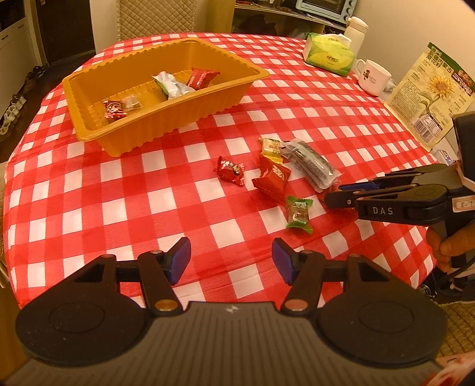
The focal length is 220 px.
<question>After mirroring the image left-to-right, is the green tissue pack on the right or left side?
1: left
2: right</question>
<answer>1</answer>
<question>For the slowest grab of the green tissue pack, should the gripper parked at the right or left edge of the picture be used?
1: right
2: left</question>
<answer>2</answer>
<question>If you ran a tape measure from the lens to each object, which of the green tissue pack or the red-wrapped candy at (231, 172) would give the smaller reading?
1: the red-wrapped candy
2: the green tissue pack</question>
<answer>1</answer>
<question>Sliding a ruler held flat across the picture from its top edge downward, which of the red-wrapped candy at (231, 172) or the green tissue pack does the ruler reach first?
1: the green tissue pack
2: the red-wrapped candy</question>
<answer>1</answer>
